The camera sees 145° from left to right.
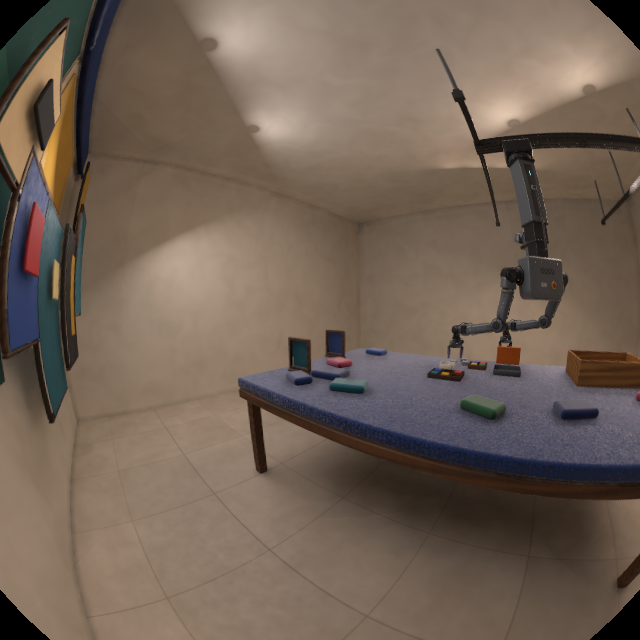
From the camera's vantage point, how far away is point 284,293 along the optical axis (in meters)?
4.026

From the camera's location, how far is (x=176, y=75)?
107.7cm

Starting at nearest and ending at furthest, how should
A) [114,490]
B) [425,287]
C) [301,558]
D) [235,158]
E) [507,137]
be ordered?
1. [301,558]
2. [114,490]
3. [507,137]
4. [235,158]
5. [425,287]

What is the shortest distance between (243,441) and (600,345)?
17.778ft

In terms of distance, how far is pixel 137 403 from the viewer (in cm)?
233.7

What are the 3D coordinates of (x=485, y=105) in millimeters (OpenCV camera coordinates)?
(1540, -1996, 1365)

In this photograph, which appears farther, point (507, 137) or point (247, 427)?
point (247, 427)

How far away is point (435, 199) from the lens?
12.610ft

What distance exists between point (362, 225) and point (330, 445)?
15.878 ft

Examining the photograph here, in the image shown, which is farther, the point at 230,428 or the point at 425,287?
the point at 425,287

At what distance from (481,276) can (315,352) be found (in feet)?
11.054

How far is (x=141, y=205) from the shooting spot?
2.264 meters

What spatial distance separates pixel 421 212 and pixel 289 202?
103.29 inches

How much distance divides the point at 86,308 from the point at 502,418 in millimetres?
3496

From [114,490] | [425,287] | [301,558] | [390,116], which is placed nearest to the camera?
[301,558]

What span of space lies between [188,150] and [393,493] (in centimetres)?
384.9

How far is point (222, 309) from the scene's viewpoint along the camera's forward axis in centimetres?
322.5

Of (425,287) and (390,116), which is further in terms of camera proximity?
(425,287)

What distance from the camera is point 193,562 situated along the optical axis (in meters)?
0.704

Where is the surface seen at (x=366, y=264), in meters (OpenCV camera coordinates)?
(1.040, -1.241, 5.481)

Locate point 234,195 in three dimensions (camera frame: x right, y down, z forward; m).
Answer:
(-1.244, -1.812, 3.219)

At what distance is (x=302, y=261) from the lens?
429.3 centimetres

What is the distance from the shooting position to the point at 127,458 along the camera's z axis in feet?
4.708
